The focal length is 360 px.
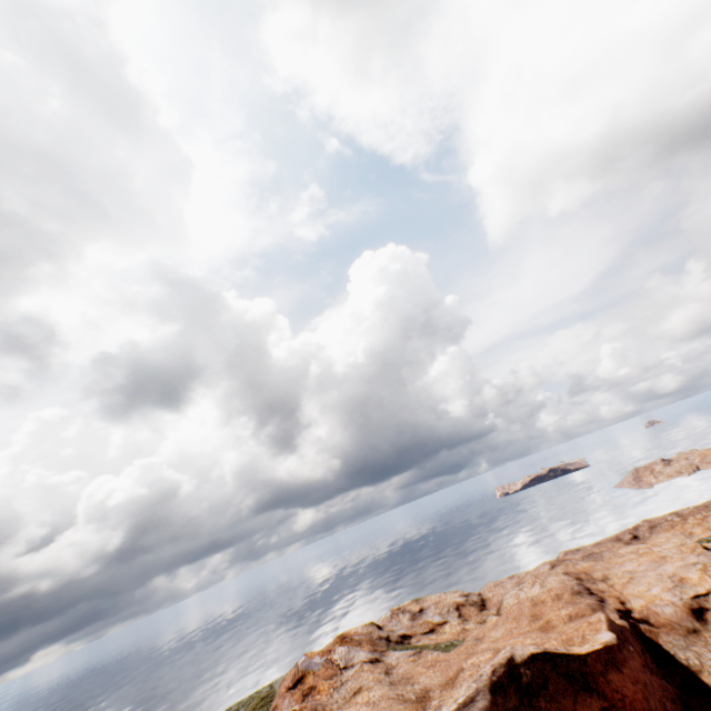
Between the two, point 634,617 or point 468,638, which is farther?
point 468,638

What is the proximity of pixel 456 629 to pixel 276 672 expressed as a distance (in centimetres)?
6044

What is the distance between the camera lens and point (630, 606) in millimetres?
29141

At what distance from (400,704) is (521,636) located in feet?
45.8

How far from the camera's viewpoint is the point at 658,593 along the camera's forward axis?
29484 millimetres

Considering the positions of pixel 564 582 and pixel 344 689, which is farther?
pixel 564 582

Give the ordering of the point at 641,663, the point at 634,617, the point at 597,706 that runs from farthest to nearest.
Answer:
1. the point at 634,617
2. the point at 641,663
3. the point at 597,706

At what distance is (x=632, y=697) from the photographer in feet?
50.9

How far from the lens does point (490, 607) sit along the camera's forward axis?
37656 millimetres

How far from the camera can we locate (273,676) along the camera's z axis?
2768 inches

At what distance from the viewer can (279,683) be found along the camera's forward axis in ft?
82.4

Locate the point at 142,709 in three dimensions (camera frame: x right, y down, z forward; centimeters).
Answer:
(-4743, 7888, 7925)

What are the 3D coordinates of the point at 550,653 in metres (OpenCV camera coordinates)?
(8.74, 13.37, 15.94)

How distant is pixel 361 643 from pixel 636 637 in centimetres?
1906

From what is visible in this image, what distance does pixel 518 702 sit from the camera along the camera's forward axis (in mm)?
14117

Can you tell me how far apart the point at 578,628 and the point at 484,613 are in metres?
18.1

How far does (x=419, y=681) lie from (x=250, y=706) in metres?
12.7

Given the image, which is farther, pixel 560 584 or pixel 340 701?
pixel 560 584

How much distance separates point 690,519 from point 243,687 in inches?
3294

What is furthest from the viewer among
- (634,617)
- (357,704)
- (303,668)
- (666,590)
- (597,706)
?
(666,590)

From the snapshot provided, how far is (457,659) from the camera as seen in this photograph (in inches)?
861

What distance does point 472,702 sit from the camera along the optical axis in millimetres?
13891

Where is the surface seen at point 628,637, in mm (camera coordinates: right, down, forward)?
(16375, 16908, 21344)
